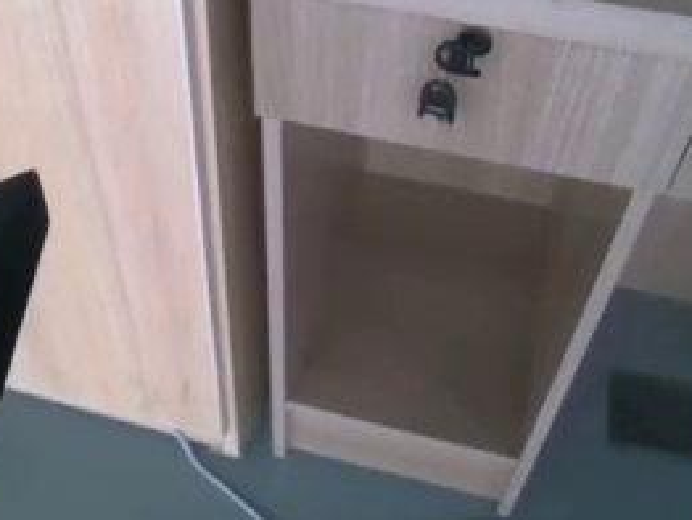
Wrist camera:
[INFO] range to the locked drawer at x=571, y=109: 53.7 centimetres
[INFO] the locked drawer at x=571, y=109 end-to-end length: 27.4 centimetres
